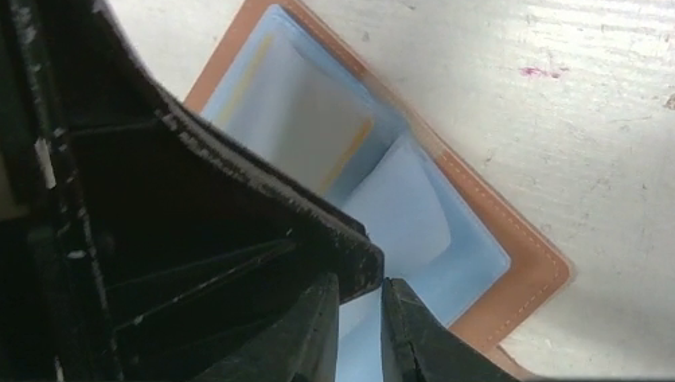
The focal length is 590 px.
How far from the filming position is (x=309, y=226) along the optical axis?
0.483 ft

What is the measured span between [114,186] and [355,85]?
4.47 inches

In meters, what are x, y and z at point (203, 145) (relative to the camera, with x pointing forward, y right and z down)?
(0.122, -0.027, -0.009)

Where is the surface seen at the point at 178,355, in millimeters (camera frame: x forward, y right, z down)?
(135, -37, 38)

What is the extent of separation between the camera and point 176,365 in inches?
5.31

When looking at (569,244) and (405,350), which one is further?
(569,244)

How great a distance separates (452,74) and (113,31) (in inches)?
5.06

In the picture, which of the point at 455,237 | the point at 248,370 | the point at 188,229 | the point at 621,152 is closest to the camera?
the point at 248,370

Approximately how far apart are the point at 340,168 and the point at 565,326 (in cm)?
9.6

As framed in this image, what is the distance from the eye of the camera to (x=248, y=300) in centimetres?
14.4

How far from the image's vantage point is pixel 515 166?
19.5cm

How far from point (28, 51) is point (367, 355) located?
0.549ft

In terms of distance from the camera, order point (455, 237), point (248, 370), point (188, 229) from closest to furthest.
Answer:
point (248, 370) < point (188, 229) < point (455, 237)

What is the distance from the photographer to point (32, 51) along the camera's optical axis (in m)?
0.092

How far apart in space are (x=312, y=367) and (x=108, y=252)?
0.051 meters

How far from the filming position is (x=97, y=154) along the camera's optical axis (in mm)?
110

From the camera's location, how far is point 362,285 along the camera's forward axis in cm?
16.5

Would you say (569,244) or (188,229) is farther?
(569,244)

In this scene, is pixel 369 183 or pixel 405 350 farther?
pixel 369 183

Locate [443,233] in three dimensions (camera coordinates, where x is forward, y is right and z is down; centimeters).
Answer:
(20.0, 3.7, 1.5)

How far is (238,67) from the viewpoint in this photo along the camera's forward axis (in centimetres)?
23.5

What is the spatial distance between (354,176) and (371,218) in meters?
0.017

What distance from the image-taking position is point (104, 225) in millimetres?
116
